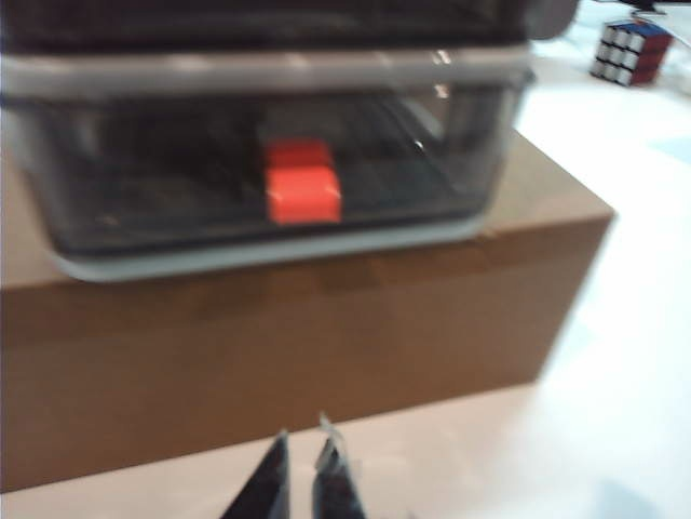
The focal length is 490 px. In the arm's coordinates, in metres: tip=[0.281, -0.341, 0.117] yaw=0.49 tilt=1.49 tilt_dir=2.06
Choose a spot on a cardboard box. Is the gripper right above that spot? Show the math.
Cardboard box: pixel (127, 373)
Where the gripper would land: below the picture
Gap right in the picture ≈ -0.063 m
Gap up in the picture ≈ 0.055 m
Picture right, in the arm's axes = (cos(yaw), sin(yaw)) = (cos(0.49), sin(0.49)) = (0.882, 0.471)
Picture up, in the arm's axes = (-sin(yaw), cos(yaw)) = (-0.471, 0.882)
Move = gap right × picture right + gap up × picture up = -0.063 × (0.882, 0.471) + 0.055 × (-0.471, 0.882) = (-0.081, 0.019) m
Goal = tip + move = (0.281, -0.341) + (-0.081, 0.019) = (0.200, -0.322) m
Length of the move = √((-0.081)² + 0.019²) = 0.083 m
Lined up (within 0.02 m)? 0.083 ≥ 0.02, so no
